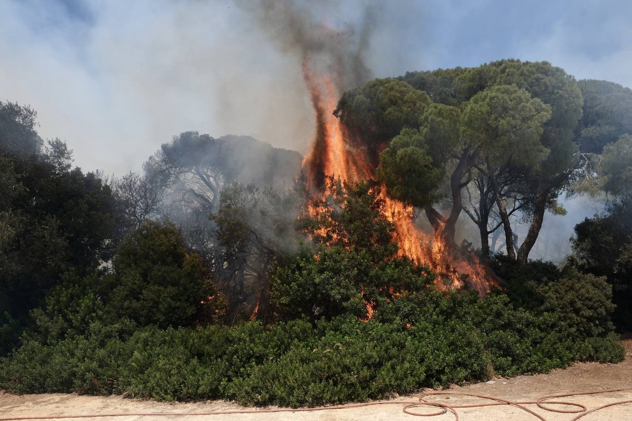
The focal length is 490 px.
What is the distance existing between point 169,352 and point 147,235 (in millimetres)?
4621

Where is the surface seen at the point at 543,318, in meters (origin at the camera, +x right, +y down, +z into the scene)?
(6.03, 2.86, 13.02)

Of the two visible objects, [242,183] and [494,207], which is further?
[494,207]

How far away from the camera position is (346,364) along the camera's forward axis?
30.5 feet

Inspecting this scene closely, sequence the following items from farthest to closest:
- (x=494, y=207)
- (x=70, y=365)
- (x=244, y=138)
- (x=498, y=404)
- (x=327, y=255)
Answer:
(x=494, y=207), (x=244, y=138), (x=327, y=255), (x=70, y=365), (x=498, y=404)

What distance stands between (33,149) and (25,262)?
3.67 metres

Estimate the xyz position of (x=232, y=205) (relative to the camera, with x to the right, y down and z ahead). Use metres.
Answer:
(-2.52, -0.15, 14.87)

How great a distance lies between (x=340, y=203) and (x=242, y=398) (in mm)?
6192

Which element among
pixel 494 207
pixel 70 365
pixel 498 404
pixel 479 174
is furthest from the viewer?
pixel 494 207

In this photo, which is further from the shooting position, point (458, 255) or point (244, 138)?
point (244, 138)

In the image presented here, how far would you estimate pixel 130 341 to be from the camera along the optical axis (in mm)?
11305

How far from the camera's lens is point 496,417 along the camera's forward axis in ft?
25.6

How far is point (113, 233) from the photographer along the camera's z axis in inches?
658

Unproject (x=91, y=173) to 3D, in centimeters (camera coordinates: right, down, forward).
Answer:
(-759, -124, 1666)

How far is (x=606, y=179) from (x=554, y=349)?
6385 mm

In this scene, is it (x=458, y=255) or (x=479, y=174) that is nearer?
(x=458, y=255)

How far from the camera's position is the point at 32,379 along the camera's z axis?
10484 mm

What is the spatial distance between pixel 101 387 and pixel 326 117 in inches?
397

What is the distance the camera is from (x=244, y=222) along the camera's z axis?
14586mm

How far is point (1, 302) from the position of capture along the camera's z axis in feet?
47.9

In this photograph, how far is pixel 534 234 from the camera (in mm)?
18562

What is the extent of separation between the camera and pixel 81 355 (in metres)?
10.9

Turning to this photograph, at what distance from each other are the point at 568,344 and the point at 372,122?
8.47 meters
